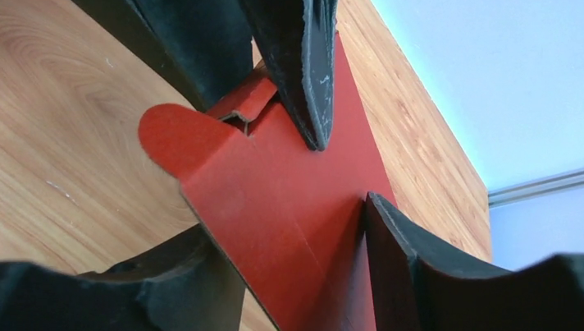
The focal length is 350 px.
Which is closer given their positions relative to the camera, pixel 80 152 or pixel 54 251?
pixel 54 251

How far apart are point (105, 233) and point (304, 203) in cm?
14.3

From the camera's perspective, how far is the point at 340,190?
124 millimetres

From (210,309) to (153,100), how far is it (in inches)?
7.55

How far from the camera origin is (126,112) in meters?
0.226

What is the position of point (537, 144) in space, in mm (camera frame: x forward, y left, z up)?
(727, -529, 46)

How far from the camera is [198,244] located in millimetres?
93

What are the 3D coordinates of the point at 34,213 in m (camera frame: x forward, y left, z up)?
(0.175, 0.125, -0.023)

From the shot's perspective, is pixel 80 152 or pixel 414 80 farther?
pixel 414 80

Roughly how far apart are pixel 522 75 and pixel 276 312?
74.2 centimetres

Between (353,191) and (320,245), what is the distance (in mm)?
34

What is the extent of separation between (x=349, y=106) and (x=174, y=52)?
74 mm

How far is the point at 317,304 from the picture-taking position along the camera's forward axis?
0.103 meters

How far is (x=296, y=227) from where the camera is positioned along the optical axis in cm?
9.6

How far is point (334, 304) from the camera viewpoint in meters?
0.111

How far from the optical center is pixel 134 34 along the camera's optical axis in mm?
92

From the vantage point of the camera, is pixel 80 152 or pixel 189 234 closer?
pixel 189 234

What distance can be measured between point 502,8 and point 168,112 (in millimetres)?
692

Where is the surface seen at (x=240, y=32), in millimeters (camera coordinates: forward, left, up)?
(111, 16, 42)

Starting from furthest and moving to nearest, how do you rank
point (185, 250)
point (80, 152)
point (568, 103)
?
point (568, 103), point (80, 152), point (185, 250)

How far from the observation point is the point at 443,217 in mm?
556

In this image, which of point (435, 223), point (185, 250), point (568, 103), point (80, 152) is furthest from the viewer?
point (568, 103)

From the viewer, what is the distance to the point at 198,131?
0.250 ft
